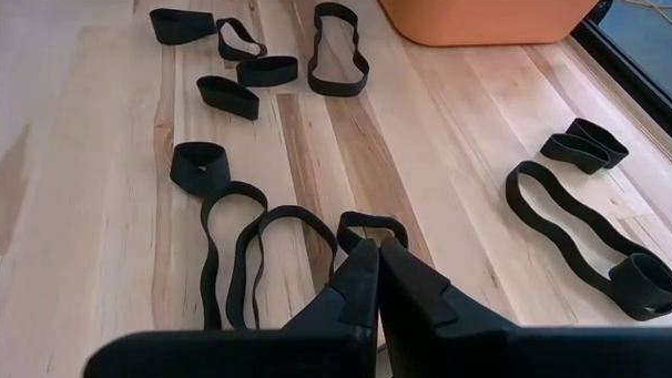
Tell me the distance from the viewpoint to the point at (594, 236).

About 0.285 m.

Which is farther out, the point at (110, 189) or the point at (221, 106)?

The point at (221, 106), it's more distant.

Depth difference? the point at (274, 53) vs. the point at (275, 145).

That's about 0.070 m.

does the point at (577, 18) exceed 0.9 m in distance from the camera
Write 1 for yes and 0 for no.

0

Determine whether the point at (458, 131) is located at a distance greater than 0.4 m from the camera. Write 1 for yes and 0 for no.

0

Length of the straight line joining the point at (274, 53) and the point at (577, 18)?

About 0.356 m apart.

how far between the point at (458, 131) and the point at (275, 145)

About 0.171 m apart.

